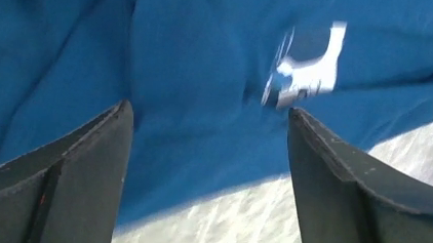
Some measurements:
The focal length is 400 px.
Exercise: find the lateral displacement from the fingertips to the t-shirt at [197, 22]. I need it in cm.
1.6 centimetres to the left
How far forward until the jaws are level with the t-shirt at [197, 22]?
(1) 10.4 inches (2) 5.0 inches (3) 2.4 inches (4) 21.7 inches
(2) 5.0 inches
